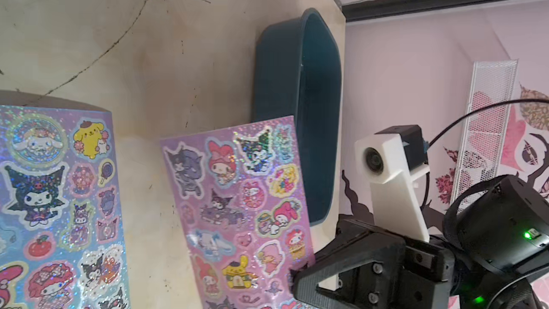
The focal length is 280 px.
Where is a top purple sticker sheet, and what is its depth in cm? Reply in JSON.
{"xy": [234, 168], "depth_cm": 15.6}
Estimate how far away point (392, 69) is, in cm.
71.1
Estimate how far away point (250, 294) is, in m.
0.176
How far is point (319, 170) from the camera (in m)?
0.446
